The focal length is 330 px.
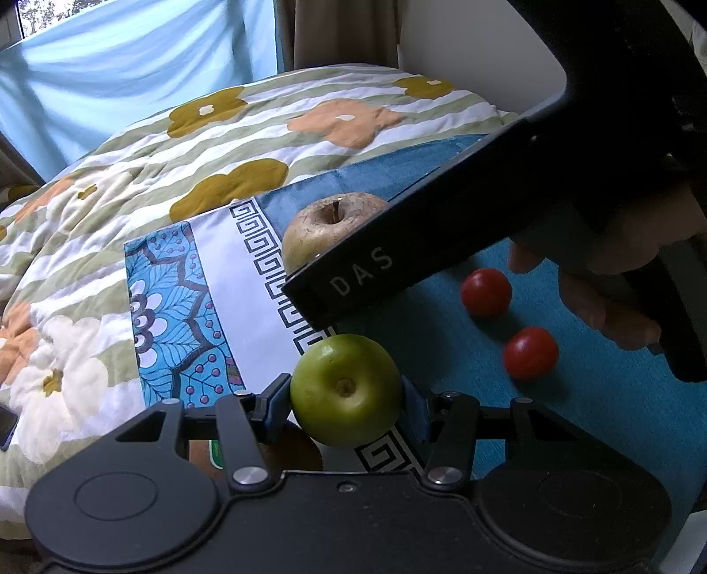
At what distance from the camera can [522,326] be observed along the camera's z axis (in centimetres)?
19.8

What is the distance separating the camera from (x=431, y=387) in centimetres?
17.8

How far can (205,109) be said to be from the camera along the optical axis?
830mm

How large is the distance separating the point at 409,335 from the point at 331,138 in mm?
643

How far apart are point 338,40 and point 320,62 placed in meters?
0.136

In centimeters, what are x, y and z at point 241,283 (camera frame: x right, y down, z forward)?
(-7.4, -1.6, 22.2)

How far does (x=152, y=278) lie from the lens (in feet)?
0.738

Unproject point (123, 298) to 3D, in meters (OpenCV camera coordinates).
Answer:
(-0.376, -0.013, 0.461)

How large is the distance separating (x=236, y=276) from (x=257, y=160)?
51.3cm

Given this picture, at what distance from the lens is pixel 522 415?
3.33 inches

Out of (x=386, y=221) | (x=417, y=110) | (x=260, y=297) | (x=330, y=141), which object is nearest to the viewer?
(x=386, y=221)

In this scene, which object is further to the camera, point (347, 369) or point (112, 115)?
point (112, 115)

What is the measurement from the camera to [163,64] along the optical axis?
0.903 meters

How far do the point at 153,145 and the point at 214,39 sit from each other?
0.677 meters

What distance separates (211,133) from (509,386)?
900mm

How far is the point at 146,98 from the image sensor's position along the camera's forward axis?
3.162 ft

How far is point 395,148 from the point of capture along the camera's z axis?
26.82 inches

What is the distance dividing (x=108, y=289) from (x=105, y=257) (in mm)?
105

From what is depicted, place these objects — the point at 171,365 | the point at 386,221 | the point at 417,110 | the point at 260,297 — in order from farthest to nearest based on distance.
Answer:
the point at 417,110, the point at 260,297, the point at 171,365, the point at 386,221

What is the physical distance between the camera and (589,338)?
0.620 ft

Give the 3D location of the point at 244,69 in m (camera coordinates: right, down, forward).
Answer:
(-0.463, -1.057, 1.135)

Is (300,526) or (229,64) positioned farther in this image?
(229,64)

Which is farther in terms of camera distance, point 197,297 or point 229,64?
point 229,64
